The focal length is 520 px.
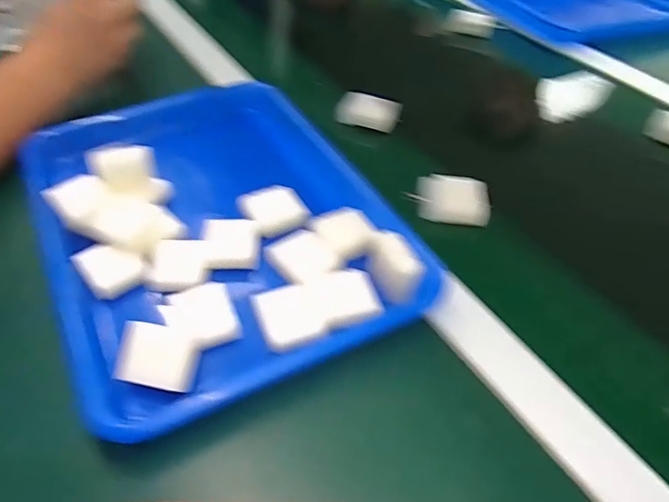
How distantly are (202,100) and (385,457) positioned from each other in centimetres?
38.3

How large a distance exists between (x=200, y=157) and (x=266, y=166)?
73 mm

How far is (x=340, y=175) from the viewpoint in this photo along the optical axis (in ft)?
1.453

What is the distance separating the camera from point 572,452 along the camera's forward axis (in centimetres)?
30.8

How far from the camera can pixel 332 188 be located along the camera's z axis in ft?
1.485

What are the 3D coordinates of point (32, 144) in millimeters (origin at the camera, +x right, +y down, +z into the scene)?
(-268, -94, 443)

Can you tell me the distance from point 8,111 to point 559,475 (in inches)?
19.81

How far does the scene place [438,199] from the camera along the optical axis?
1.478ft

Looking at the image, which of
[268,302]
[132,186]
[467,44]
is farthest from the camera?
[467,44]

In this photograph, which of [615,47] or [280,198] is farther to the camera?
[615,47]

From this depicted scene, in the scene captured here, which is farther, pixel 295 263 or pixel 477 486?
pixel 295 263

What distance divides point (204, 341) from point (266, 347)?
1.57 inches

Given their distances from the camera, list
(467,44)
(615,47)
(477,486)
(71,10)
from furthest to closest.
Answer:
(615,47) → (467,44) → (71,10) → (477,486)

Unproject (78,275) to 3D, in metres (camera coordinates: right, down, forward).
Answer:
(-0.186, 0.018, 0.364)

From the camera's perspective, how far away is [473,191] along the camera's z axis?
1.473 ft

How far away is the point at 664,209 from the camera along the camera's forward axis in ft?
1.841

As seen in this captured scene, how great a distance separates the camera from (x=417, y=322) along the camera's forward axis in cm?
35.3

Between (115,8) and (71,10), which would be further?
(115,8)

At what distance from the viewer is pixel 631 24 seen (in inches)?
32.34

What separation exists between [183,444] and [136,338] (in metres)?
0.072

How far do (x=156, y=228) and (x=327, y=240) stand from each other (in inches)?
5.14

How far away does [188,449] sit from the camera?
0.316 m

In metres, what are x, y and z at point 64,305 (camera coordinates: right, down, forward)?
(-0.182, 0.036, 0.335)
